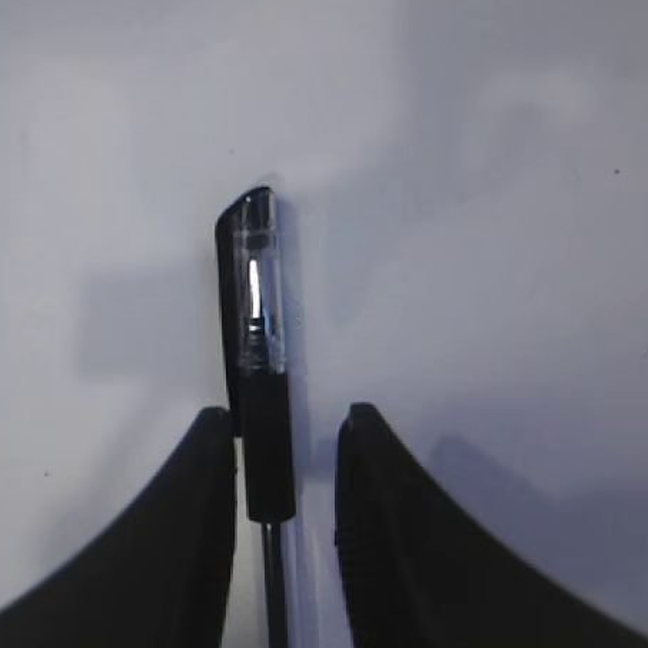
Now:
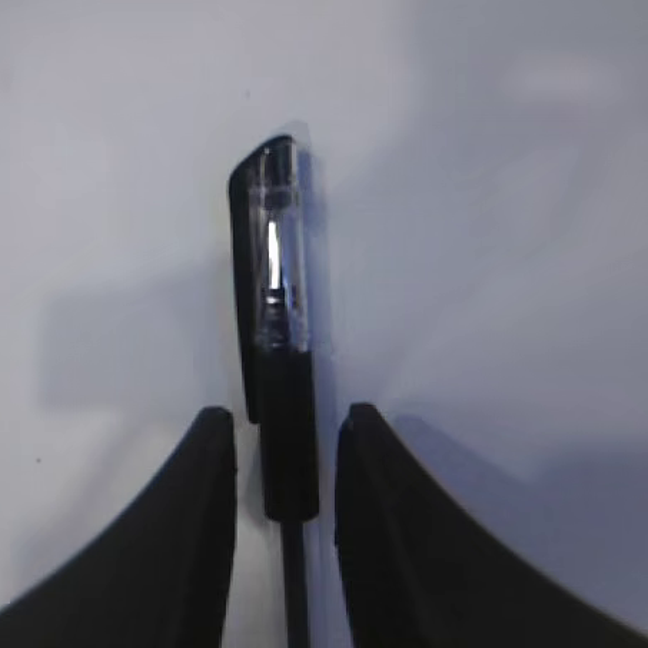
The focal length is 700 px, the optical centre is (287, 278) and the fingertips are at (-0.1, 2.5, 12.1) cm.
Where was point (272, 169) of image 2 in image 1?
[253, 215]
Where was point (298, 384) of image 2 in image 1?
[276, 400]
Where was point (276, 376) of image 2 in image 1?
[257, 394]
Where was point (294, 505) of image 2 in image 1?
[274, 507]
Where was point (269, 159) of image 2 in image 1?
[250, 206]
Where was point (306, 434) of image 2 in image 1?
[284, 445]
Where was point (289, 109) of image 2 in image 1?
[268, 161]
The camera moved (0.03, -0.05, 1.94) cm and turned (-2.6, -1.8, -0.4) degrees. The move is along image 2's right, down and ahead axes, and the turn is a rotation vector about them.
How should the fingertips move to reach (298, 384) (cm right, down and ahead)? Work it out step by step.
In image 1: (276, 400)
Lens distortion: small
Corrected for the turn = (276, 400) rotated by (2.6, 1.8, 0.4) degrees = (297, 367)
Disparity in y = 367 − 384 = -17 px
Pixels from centre = 367 − 278 = 89 px
Depth = (focal length × move down − pixels from centre × move ahead) / disparity = (700 × (-0.05) − 89 × 1.94) / (-17) = (-35 − 172.66) / (-17) = -207.66 / (-17) = 12.2 cm
Right of the camera = (x − centre x) × depth / focal length = (298 − 287) × 12.2 / 700 = 0.2 cm
Down from the camera = (y − centre y) × depth / focal length = (384 − 278) × 12.2 / 700 = 1.8 cm
Offset = (right, down, depth) − fingertips = (0.2, 1.8, 12.2) − (-0.1, 2.5, 12.1) = (0.3, -0.7, 0.1) cm
Would the fingertips close on that exact spot? yes
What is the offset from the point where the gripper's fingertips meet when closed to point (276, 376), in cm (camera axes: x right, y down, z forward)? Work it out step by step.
In image 1: (257, 394)
Lens distortion: small
Corrected for the turn = (257, 394) rotated by (2.6, 1.8, 0.4) degrees = (278, 361)
Disparity in y = 361 − 376 = -15 px
Pixels from centre = 361 − 278 = 83 px
Depth = (focal length × move down − pixels from centre × move ahead) / disparity = (700 × (-0.05) − 83 × 1.94) / (-15) = (-35 − 161.02) / (-15) = -196.02 / (-15) = 13.1 cm
Right of the camera = (x − centre x) × depth / focal length = (276 − 287) × 13.1 / 700 = -0.2 cm
Down from the camera = (y − centre y) × depth / focal length = (376 − 278) × 13.1 / 700 = 1.8 cm
Offset = (right, down, depth) − fingertips = (-0.2, 1.8, 13.1) − (-0.1, 2.5, 12.1) = (-0.1, -0.7, 1.0) cm
Would the fingertips close on that exact spot? maybe
